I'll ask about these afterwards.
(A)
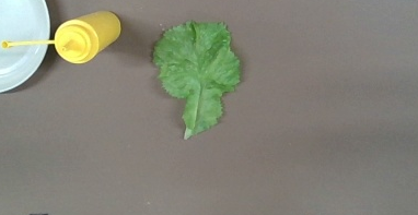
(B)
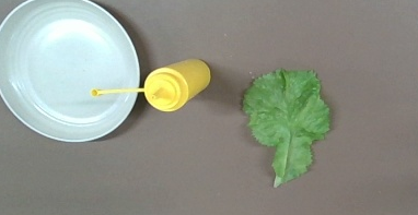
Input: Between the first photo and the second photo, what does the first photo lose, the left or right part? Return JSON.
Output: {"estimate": "left"}
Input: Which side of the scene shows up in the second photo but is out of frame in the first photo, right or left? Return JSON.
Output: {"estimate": "left"}
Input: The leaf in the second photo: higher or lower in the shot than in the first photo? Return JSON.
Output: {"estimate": "lower"}
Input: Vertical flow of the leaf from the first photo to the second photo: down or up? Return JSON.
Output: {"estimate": "down"}
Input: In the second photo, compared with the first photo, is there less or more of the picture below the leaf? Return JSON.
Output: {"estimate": "less"}
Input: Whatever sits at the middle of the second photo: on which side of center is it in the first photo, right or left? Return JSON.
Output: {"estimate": "left"}
